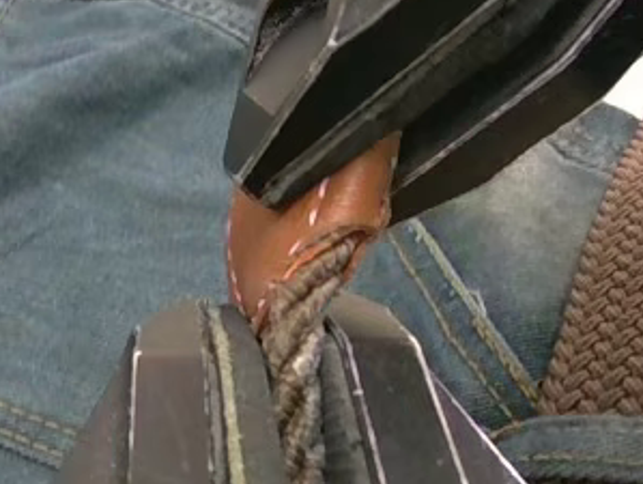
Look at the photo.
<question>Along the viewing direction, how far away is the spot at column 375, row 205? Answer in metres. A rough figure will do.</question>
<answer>0.08 metres</answer>
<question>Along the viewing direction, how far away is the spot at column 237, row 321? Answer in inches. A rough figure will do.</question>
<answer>3 inches</answer>
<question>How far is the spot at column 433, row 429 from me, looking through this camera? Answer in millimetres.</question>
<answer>68 millimetres</answer>
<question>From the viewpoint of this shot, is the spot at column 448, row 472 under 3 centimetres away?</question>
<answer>no</answer>
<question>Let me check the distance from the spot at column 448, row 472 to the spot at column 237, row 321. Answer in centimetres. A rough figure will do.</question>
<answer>3 centimetres</answer>
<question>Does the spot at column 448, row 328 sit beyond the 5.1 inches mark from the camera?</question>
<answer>yes</answer>
